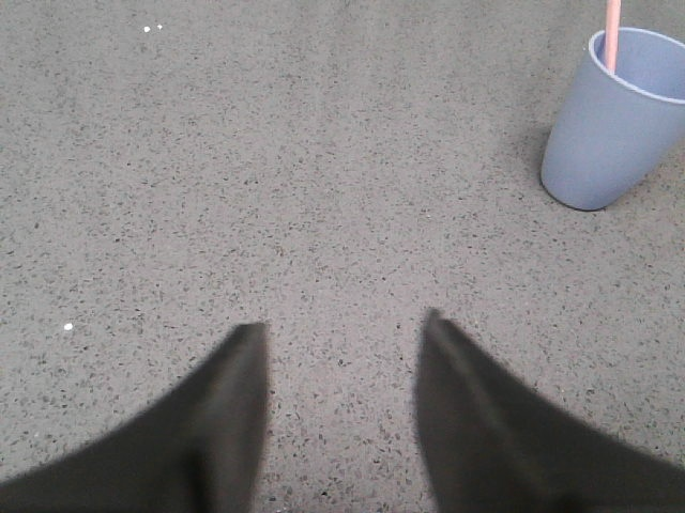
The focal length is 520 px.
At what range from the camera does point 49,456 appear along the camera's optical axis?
0.238 m

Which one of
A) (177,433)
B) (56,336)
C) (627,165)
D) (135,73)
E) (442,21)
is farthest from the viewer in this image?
(442,21)

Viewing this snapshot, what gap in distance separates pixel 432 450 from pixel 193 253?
0.243 meters

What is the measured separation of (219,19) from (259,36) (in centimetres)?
4.4

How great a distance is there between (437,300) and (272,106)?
206mm

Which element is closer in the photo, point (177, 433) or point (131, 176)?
point (177, 433)

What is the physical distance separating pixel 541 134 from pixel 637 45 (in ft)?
0.330

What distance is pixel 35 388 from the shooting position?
0.257 meters

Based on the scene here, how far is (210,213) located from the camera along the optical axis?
33.9cm

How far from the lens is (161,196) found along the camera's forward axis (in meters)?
0.344

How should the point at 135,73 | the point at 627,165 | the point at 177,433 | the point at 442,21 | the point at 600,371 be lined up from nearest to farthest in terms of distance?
the point at 177,433
the point at 600,371
the point at 627,165
the point at 135,73
the point at 442,21

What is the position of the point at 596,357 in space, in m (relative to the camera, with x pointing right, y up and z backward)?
(0.145, -0.072, -0.304)

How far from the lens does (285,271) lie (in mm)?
317

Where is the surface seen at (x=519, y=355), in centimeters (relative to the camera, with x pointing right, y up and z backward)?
(10.0, -7.0, -29.9)

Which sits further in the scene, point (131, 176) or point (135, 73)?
point (135, 73)

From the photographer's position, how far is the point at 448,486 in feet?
0.304

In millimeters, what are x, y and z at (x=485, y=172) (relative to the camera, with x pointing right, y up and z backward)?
(106, 45, -394)

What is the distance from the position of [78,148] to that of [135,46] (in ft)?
0.420

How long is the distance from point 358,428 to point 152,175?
0.212m

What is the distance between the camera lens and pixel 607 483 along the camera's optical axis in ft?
0.202

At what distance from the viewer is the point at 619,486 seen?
0.200ft

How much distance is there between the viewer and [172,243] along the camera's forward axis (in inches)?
12.63

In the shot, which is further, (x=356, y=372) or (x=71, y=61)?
(x=71, y=61)
